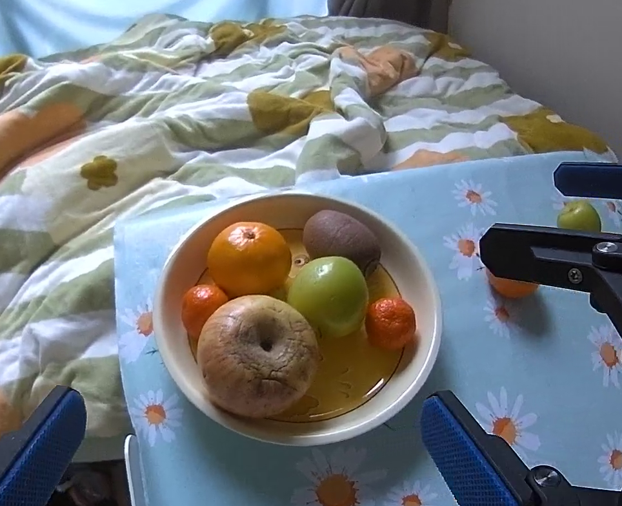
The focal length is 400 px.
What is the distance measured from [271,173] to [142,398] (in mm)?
473

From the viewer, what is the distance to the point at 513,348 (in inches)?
11.57

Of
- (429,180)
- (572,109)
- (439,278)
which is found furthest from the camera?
(572,109)

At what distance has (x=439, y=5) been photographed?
1267 mm

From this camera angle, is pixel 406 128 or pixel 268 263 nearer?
pixel 268 263

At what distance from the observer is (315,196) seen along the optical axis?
327mm

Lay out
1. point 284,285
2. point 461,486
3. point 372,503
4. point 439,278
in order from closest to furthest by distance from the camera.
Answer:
point 461,486 < point 372,503 < point 284,285 < point 439,278

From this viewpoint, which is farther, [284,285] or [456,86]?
[456,86]

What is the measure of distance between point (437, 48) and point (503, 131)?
1.670ft

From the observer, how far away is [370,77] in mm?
858

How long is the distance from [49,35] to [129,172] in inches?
39.11

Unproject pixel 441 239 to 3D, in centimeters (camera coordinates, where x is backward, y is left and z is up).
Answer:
(-36.0, -12.2, 1.4)

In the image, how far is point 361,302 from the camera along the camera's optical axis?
0.852 ft

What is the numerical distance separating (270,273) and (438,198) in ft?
0.706

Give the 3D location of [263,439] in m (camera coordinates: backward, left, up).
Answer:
(-0.206, 0.025, -0.105)

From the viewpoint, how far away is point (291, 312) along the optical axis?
230mm

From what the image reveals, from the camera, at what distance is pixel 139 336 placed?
0.901 feet

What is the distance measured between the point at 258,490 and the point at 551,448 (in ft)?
0.739

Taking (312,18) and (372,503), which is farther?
(312,18)

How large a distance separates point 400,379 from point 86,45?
1.503 m

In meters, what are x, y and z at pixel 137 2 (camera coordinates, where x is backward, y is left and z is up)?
(-1.116, 0.579, 0.913)

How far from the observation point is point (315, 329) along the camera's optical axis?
0.250m

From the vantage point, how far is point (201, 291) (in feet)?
0.845
